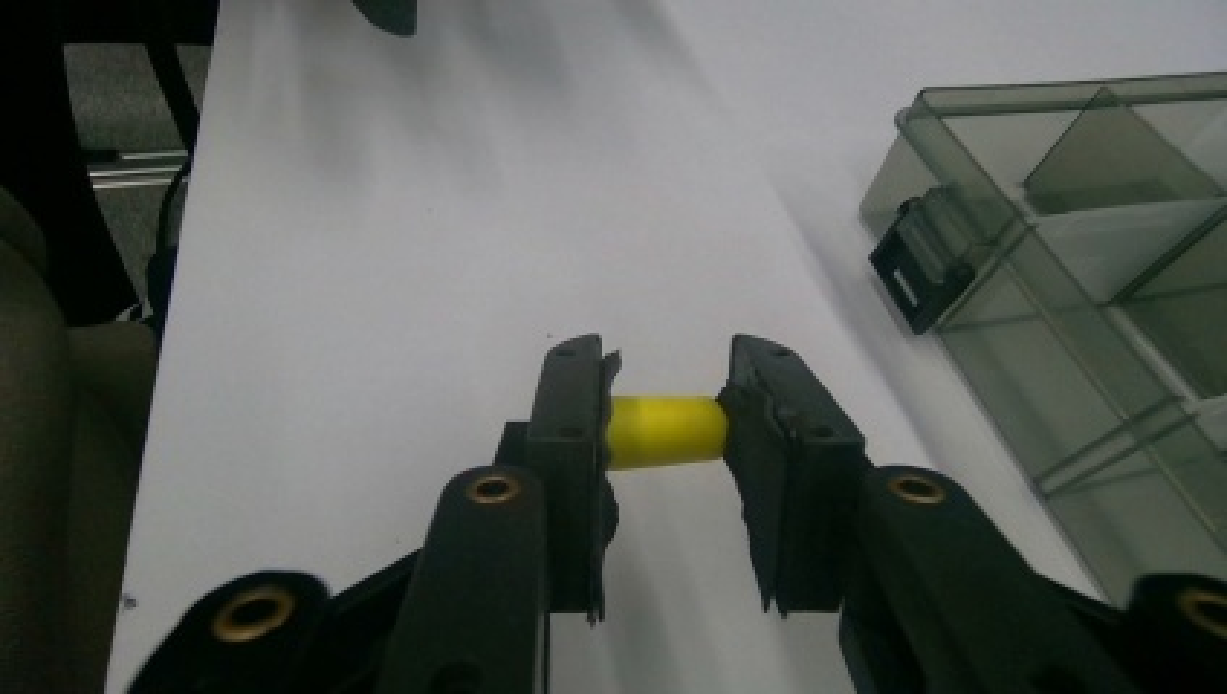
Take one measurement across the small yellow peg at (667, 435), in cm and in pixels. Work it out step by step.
Actual size: about 1.1 cm
Edge pixels: (667, 397), (667, 464)
Size in the image = 464 - 397 = 67 px
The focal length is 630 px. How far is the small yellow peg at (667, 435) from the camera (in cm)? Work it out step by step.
Depth = focal length * actual size / size in the image = 630 * 1.1 / 67 = 10.3 cm
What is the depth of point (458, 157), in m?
0.197
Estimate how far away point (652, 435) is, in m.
0.096
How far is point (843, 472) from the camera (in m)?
0.075
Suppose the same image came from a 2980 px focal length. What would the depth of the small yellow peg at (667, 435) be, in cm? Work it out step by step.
Depth = focal length * actual size / size in the image = 2980 * 1.1 / 67 = 48.9 cm
